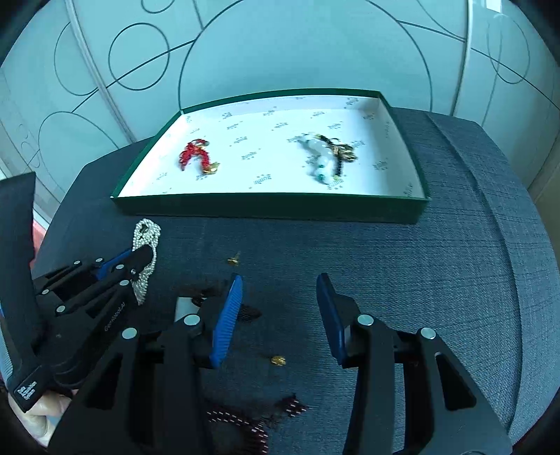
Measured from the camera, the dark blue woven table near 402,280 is 13.8 cm away.
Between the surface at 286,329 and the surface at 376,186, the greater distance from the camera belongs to the surface at 376,186.
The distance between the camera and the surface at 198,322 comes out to 6.7 cm.
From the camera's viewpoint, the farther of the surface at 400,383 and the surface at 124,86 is the surface at 124,86.
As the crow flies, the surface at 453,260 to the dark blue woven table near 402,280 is 5.6 cm.
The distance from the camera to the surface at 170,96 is 31.7 cm.
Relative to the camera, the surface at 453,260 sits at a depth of 13.6 cm.
